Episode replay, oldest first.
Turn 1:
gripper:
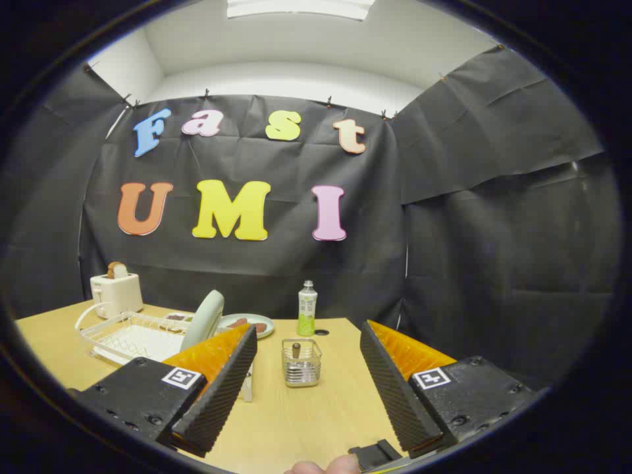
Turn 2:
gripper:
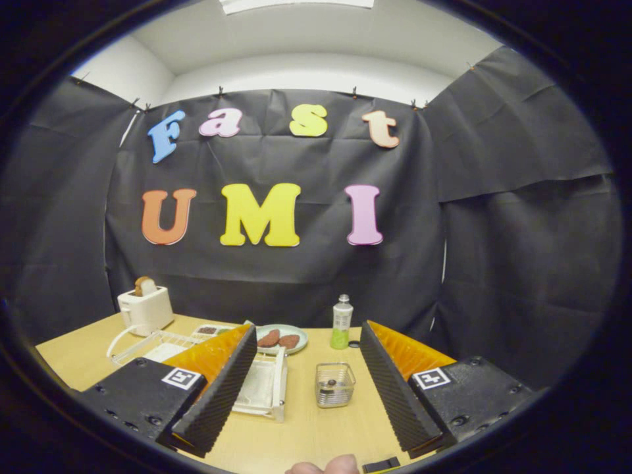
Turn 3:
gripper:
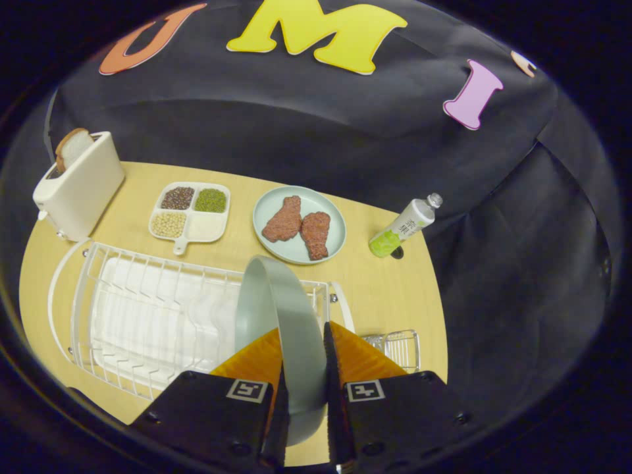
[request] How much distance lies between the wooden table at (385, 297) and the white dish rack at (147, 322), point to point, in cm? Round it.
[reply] 48 centimeters.
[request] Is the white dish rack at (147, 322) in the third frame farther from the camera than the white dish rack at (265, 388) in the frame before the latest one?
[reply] No.
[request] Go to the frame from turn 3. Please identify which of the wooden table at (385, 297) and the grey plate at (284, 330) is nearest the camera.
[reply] The grey plate.
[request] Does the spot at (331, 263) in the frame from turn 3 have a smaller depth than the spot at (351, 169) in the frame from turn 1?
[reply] Yes.
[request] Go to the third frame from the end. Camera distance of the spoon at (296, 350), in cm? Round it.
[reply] 35 centimeters.
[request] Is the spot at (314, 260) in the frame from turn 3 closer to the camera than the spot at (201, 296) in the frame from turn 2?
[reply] Yes.
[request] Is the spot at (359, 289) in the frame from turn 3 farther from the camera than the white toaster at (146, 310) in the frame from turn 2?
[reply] No.
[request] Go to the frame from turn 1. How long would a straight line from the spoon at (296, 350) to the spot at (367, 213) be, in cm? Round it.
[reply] 89 centimeters.
